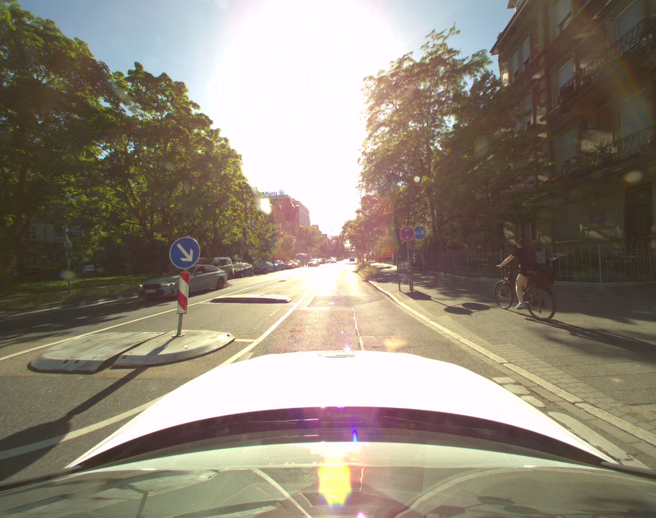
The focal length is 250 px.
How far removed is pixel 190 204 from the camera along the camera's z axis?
15.1 meters

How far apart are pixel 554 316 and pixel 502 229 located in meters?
17.3

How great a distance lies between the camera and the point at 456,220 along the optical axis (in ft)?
42.3

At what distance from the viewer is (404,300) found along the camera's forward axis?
8620 millimetres

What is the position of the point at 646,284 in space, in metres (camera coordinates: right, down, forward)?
(9.78, 0.83, 7.66)

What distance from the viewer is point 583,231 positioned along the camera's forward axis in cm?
1187

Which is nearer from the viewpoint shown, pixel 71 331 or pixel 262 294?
pixel 71 331

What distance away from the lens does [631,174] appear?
961 centimetres

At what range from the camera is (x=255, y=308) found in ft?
25.5

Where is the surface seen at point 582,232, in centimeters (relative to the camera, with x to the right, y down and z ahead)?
(1214, -118, 1191)

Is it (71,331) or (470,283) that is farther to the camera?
(470,283)

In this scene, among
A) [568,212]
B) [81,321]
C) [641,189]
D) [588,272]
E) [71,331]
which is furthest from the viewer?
[568,212]

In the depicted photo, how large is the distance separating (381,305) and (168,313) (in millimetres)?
6442

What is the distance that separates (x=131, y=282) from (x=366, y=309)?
66.3ft

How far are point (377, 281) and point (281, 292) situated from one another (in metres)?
6.25

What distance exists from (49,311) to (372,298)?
12.0m

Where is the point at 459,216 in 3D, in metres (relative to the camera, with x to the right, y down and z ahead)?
(7.99, -2.56, 15.44)

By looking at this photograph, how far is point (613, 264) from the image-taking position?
9.02 metres

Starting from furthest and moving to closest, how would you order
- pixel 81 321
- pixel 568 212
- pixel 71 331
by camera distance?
pixel 568 212 > pixel 81 321 > pixel 71 331

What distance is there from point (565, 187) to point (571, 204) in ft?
6.53

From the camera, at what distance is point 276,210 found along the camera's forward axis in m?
69.2

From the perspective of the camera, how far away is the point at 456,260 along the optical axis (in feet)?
41.6

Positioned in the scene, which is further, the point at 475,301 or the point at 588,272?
the point at 588,272
